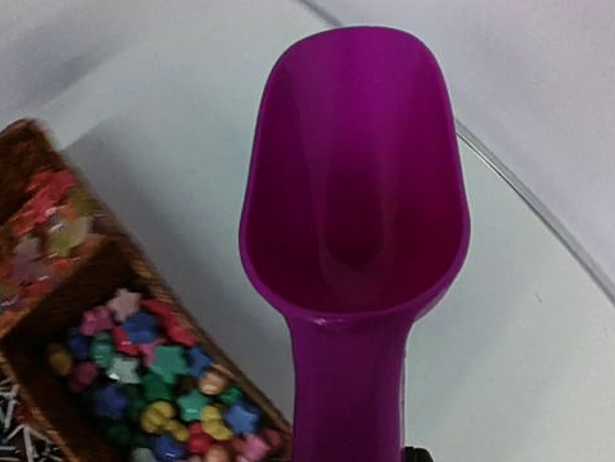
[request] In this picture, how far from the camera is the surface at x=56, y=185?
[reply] 28.7 centimetres
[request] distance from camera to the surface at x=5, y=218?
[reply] 28.4 centimetres
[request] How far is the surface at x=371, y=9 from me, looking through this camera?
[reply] 35.2 centimetres
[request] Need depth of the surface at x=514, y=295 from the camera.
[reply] 32.0 centimetres
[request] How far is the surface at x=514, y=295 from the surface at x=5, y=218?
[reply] 40.4 centimetres
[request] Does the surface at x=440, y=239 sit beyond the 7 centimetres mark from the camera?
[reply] Yes
